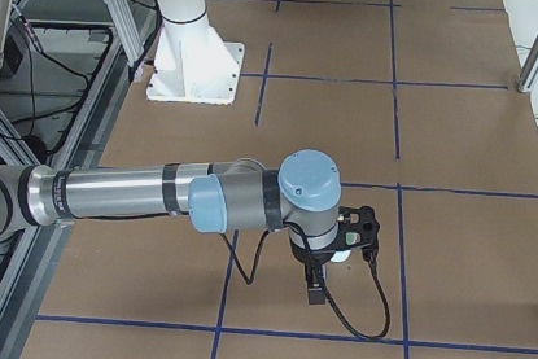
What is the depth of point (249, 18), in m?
1.644
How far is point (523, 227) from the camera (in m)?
1.169
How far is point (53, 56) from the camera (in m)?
2.570
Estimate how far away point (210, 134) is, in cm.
134.5
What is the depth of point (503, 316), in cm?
103.8
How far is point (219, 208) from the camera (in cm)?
59.8
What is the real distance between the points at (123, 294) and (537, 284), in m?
0.931
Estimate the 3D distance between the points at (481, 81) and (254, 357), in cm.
105.7
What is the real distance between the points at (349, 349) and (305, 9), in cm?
120.0
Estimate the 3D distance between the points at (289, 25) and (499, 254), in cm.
101.6
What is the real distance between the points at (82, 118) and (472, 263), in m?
2.039
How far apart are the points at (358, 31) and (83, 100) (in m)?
1.553
